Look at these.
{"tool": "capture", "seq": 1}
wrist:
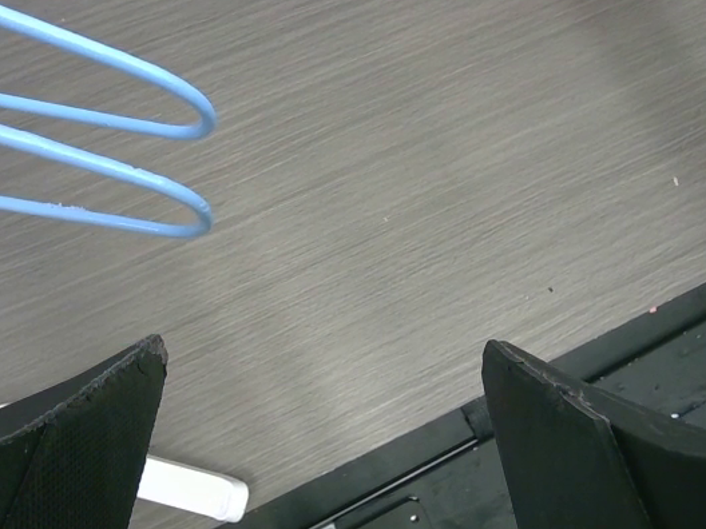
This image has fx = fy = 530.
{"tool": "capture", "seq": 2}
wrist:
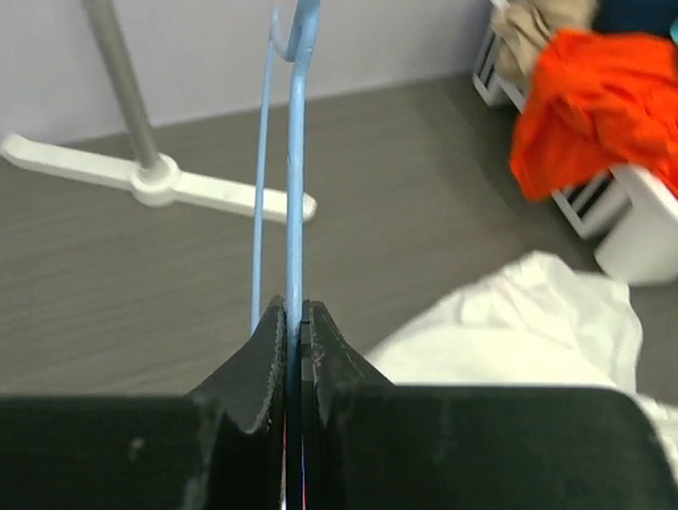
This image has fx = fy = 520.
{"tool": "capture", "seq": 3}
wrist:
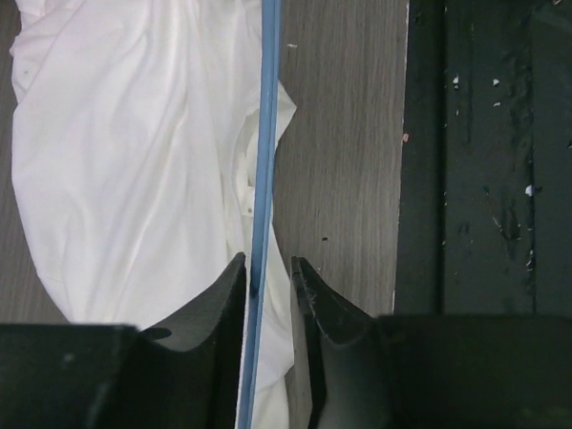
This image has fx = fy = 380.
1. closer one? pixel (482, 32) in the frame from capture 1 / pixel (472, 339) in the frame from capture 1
pixel (472, 339) in the frame from capture 1
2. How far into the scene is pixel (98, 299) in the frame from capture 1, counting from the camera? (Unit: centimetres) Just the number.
43.7
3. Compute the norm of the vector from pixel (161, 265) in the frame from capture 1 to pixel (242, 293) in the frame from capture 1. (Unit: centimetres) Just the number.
7.5
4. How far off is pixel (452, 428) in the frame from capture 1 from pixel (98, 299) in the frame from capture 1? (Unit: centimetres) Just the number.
32.3
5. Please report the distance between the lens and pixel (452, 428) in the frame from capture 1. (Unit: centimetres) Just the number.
45.2
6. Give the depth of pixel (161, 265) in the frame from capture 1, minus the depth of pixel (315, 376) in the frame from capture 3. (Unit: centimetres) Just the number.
38.1
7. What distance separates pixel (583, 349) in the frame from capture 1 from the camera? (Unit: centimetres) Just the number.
46.8
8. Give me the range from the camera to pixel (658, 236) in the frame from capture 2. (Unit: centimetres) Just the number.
49.8
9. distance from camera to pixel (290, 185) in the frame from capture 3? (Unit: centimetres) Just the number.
30.9
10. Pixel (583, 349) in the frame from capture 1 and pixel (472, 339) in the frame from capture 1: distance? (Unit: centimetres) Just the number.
10.3
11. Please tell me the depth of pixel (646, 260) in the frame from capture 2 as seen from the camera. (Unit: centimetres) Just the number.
53.7
